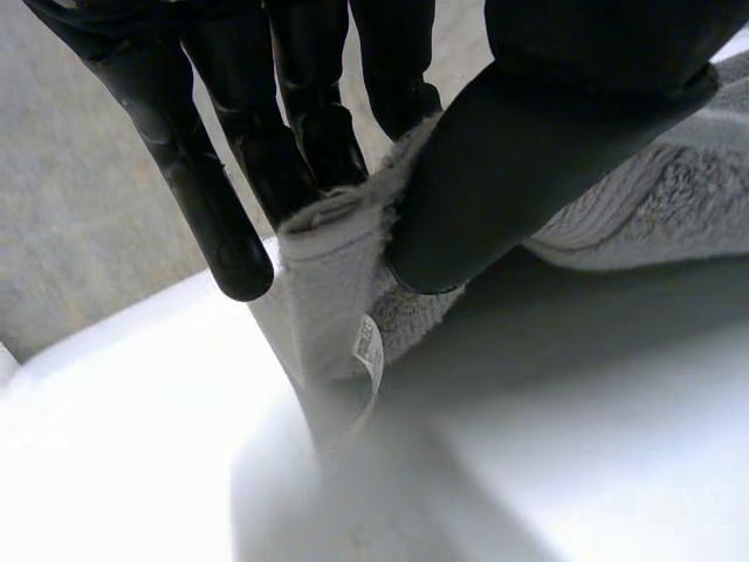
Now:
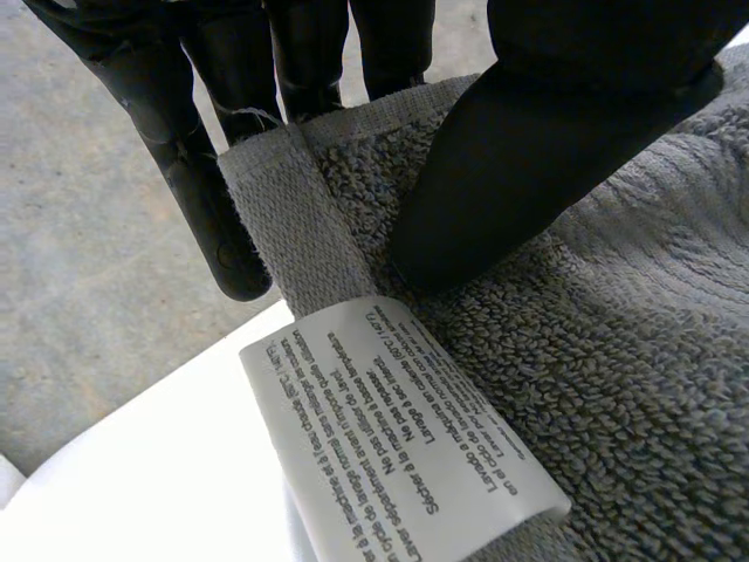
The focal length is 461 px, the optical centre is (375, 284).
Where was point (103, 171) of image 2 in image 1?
[103, 145]
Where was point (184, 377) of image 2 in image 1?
[148, 306]
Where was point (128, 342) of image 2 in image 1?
[107, 275]
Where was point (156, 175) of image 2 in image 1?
[145, 155]
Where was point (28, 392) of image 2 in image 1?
[27, 303]
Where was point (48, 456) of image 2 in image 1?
[37, 352]
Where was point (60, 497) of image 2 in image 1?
[55, 373]
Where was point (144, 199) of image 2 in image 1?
[132, 170]
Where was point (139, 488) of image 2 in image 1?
[118, 367]
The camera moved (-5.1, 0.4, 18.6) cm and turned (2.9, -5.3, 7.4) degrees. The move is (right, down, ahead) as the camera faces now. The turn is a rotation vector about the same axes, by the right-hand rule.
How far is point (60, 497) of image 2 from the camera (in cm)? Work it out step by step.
Match in image 1: (55, 373)
Lens distortion: small
With the camera's turn undone = (55, 373) rotated by (-2.9, 5.3, -7.4) degrees = (125, 428)
Shift in y = 428 - 497 = -69 px
Pixels from centre = 428 - 284 = 144 px
Depth = (focal length × move down - pixels from centre × move ahead) / shift = (461 × 0.4 - 144 × 18.6) / (-69) = (184.4 - 2678.4) / (-69) = -2494 / (-69) = 36.1 cm
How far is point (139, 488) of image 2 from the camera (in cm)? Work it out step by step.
Match in image 1: (118, 367)
Lens distortion: small
With the camera's turn undone = (118, 367) rotated by (-2.9, 5.3, -7.4) degrees = (182, 416)
Shift in y = 416 - 488 = -72 px
Pixels from centre = 416 - 284 = 132 px
Depth = (focal length × move down - pixels from centre × move ahead) / shift = (461 × 0.4 - 132 × 18.6) / (-72) = (184.4 - 2455.2) / (-72) = -2270.8 / (-72) = 31.5 cm
